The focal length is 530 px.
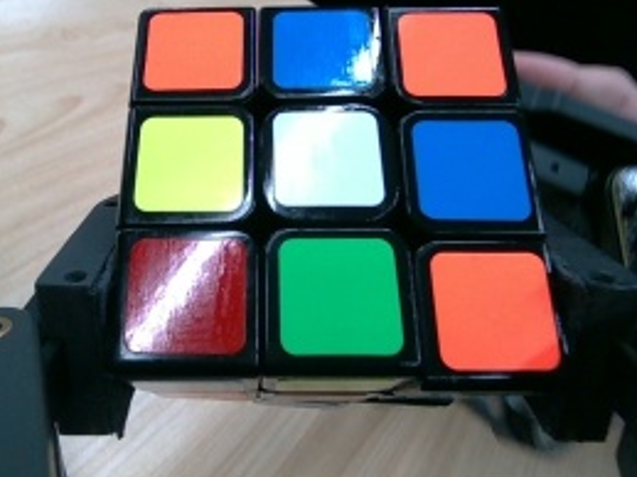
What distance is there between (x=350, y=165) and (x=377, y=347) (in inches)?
1.08

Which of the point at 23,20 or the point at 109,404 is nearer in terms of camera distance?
the point at 109,404

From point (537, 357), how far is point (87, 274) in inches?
2.51

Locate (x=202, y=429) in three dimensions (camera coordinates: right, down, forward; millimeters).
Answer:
(-44, 71, 198)

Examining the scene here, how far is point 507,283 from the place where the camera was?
81 mm

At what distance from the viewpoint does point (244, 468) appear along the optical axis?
0.642ft

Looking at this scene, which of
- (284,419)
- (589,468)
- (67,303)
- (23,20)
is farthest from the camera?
(23,20)

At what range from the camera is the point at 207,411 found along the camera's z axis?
0.20 m

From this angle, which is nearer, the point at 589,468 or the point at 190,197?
the point at 190,197

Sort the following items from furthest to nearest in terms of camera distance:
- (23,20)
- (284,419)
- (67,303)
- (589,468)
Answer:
1. (23,20)
2. (589,468)
3. (284,419)
4. (67,303)

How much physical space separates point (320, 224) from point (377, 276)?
0.036 ft

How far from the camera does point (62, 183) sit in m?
0.24

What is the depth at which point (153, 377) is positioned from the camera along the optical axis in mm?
74

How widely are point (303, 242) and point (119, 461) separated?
0.14 metres

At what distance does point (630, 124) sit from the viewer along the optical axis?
7.11 inches

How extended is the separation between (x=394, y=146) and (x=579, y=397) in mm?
45

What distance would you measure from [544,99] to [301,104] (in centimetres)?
11.7

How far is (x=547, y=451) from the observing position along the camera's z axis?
0.27 meters

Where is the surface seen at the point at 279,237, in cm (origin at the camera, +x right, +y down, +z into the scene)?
(-0.6, 0.0, 7.9)

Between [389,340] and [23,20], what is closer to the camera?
[389,340]

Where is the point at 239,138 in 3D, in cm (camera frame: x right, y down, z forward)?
(-1.3, -1.6, 8.3)

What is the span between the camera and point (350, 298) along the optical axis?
7.7 centimetres

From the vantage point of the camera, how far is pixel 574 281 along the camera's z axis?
0.08 meters
